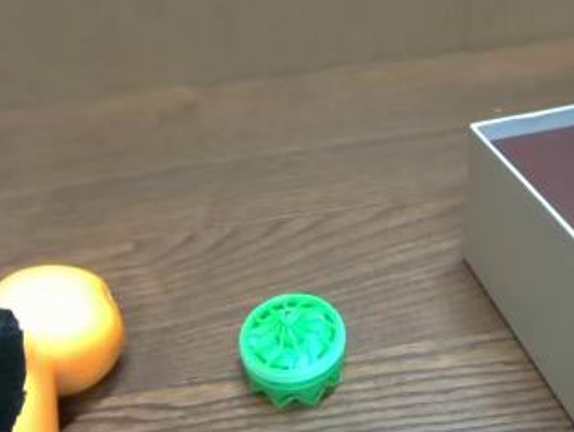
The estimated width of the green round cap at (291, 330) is 4.8 centimeters.
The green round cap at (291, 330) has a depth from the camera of 28.4 centimeters.
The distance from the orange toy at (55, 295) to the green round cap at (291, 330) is 11.0 centimeters.
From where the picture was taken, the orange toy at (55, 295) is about 27.1 centimeters away.
